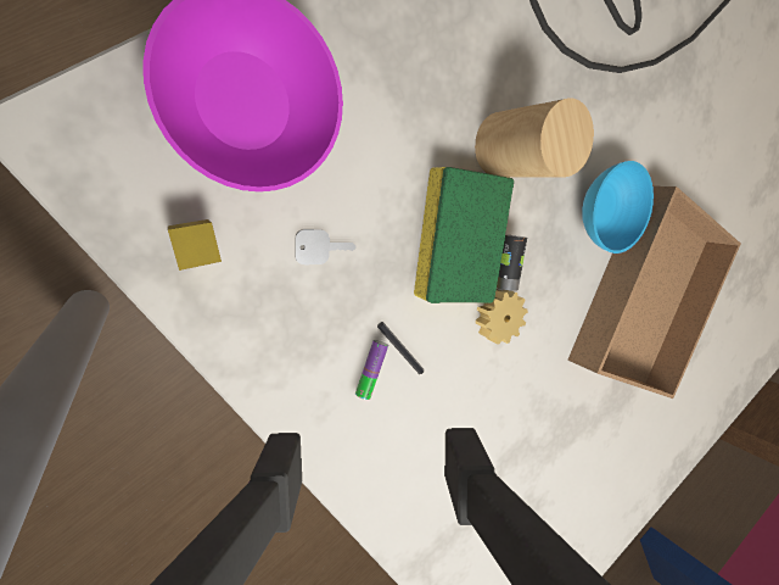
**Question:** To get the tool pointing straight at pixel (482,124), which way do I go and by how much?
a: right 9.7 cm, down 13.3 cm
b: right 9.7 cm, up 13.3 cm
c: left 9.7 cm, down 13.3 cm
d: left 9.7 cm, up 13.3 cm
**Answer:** b

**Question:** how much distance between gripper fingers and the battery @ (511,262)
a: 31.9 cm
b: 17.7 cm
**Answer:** a

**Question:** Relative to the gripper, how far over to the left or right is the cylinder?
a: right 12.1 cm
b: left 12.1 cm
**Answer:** a

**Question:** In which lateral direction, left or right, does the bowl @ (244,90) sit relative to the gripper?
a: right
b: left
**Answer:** b

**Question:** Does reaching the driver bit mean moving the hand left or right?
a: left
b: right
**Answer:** b

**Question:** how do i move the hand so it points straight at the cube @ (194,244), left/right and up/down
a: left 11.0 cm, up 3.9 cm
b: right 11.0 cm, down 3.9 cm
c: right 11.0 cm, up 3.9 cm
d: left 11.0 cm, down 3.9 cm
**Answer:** a

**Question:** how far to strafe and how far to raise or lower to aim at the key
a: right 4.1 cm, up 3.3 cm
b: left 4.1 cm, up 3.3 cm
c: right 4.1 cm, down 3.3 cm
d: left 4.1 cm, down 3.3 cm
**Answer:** b

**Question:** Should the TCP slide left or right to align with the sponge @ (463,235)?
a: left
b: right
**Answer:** b

